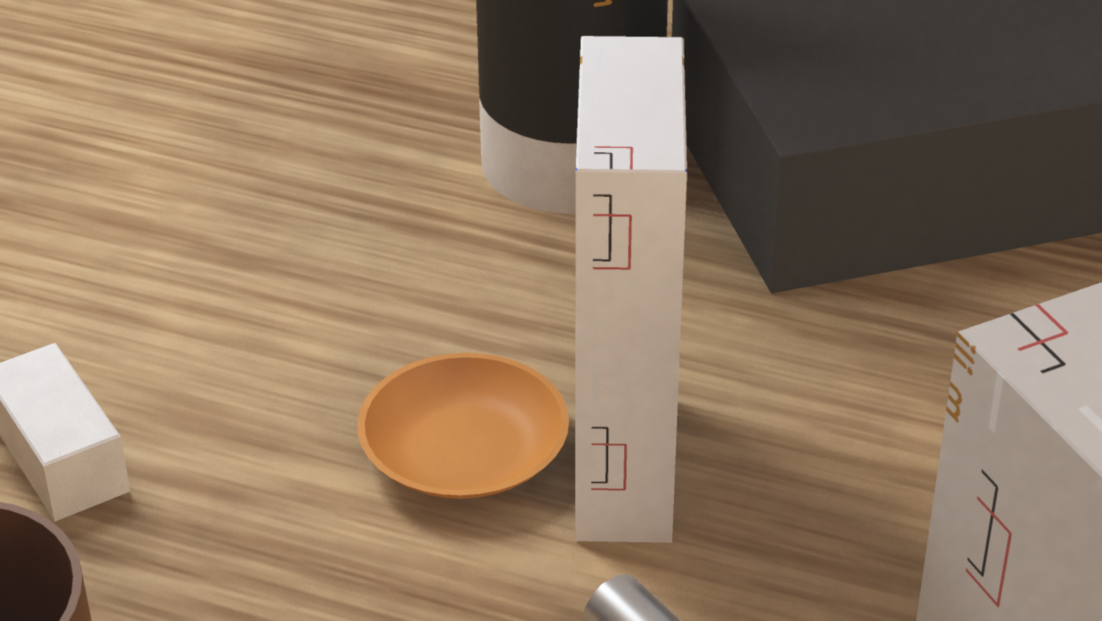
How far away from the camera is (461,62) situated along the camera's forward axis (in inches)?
45.08

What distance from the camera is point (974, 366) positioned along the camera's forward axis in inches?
27.30

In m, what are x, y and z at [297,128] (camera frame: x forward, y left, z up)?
(1.100, 0.125, 0.090)

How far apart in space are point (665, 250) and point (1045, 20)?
0.331m

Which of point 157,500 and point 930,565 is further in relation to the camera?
point 157,500

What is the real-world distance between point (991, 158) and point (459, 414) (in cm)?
26.3

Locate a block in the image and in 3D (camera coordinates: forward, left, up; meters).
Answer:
[59, 433], at (0.881, 0.195, -0.049)

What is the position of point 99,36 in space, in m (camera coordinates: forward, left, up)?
(1.166, 0.237, 0.143)

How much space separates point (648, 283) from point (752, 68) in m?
0.237

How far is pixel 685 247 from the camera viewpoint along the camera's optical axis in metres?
1.023

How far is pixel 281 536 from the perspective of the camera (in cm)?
88.1

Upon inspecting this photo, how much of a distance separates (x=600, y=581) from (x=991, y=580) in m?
0.186

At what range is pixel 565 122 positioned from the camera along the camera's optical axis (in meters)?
1.011

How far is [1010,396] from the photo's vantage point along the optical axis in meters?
0.679

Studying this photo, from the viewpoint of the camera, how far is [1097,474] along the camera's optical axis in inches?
25.48

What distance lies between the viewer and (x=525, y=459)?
35.73 inches

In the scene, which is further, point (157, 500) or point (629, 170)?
point (157, 500)

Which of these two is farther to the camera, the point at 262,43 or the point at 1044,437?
the point at 262,43
